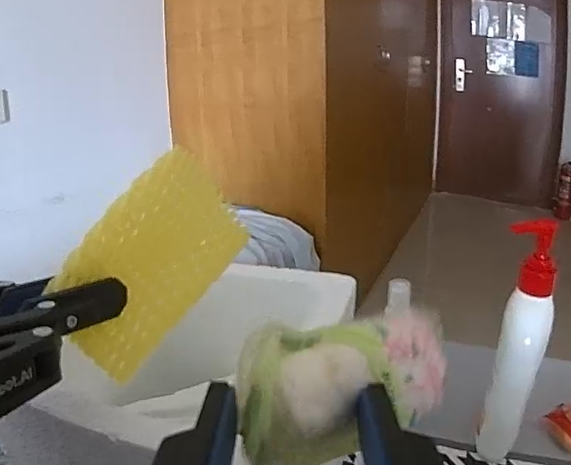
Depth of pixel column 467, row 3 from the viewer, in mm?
The depth is 3147mm.
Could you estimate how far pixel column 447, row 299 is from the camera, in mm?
The camera is 2087mm from pixel column 447, row 299.
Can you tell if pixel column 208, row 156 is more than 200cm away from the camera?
No.
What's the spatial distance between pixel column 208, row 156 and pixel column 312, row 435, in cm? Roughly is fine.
Roughly 155cm in a straight line.
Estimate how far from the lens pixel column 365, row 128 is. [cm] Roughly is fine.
It's about 177cm away.
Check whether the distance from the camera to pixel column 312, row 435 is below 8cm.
No.
